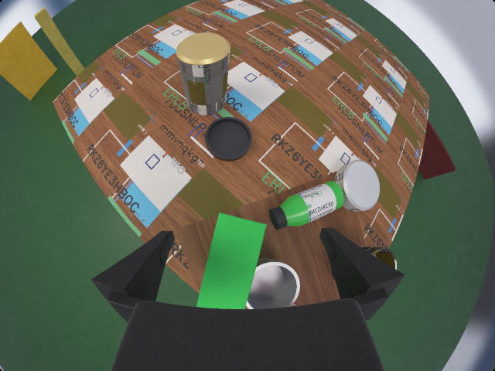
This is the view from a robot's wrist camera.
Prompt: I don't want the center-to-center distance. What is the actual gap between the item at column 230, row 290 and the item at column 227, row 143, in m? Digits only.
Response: 0.082

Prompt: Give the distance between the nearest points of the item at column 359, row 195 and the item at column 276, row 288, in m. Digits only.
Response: 0.137

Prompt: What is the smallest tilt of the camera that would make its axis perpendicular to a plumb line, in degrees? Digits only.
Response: 76

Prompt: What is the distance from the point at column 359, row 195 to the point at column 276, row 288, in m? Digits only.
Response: 0.190

